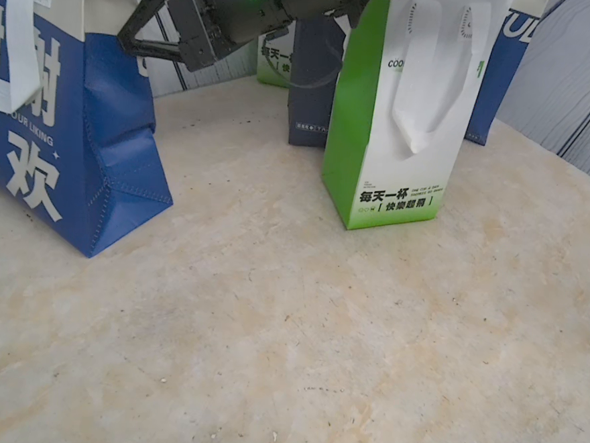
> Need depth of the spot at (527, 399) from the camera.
Approx. 15.7in
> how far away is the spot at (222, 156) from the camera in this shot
Approx. 23.1in
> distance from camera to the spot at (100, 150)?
Approx. 16.6in
